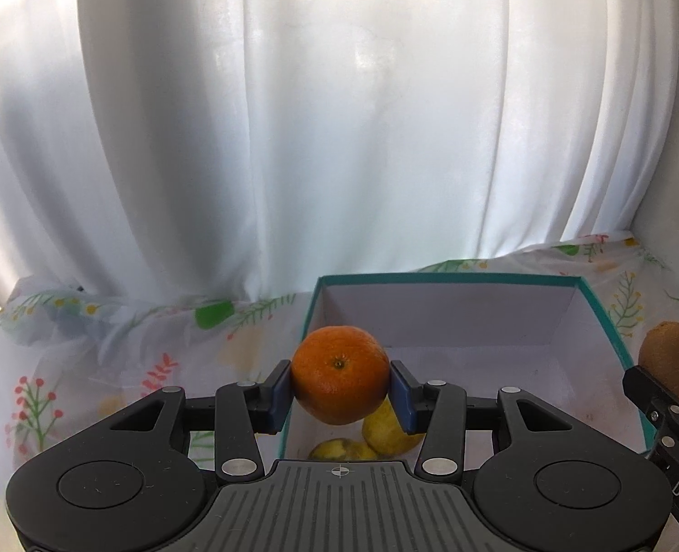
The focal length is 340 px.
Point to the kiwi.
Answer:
(670,363)

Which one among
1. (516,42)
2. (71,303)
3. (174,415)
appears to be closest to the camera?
(174,415)

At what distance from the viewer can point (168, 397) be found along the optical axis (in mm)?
85

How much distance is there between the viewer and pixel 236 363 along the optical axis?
0.39 metres

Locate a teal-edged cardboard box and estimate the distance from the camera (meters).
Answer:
(601, 315), 0.261 meters

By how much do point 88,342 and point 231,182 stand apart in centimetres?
29.1

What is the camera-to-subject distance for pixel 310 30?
0.26 m

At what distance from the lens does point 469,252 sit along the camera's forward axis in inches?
19.77

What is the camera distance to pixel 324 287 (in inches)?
13.41

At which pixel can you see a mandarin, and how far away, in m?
(340, 375), 0.125 m

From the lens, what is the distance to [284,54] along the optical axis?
26.9 centimetres

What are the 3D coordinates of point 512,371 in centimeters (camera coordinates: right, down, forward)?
(19.9, 10.8, 34.4)

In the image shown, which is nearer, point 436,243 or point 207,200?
point 207,200

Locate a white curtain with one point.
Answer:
(293, 145)

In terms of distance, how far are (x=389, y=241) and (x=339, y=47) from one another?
0.27 meters

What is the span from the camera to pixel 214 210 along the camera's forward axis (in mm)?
376

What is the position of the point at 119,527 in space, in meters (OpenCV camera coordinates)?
(-0.037, 0.042, 0.036)

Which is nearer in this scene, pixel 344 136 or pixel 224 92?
pixel 224 92

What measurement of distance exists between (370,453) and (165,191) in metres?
0.34

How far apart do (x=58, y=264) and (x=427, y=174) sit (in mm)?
532

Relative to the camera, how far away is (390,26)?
0.28m
